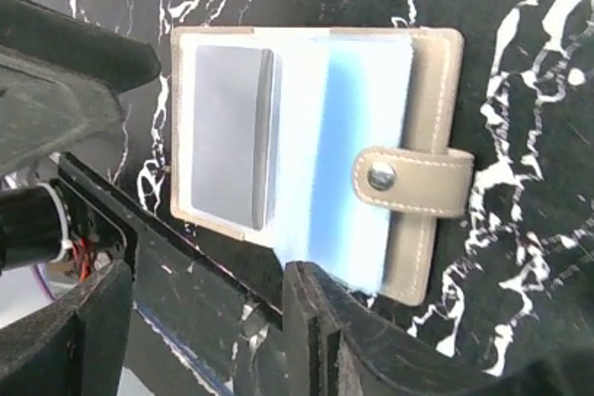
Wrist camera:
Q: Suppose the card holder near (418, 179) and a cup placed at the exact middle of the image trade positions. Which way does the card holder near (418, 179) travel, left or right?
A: left
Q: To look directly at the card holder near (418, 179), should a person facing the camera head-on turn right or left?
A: left
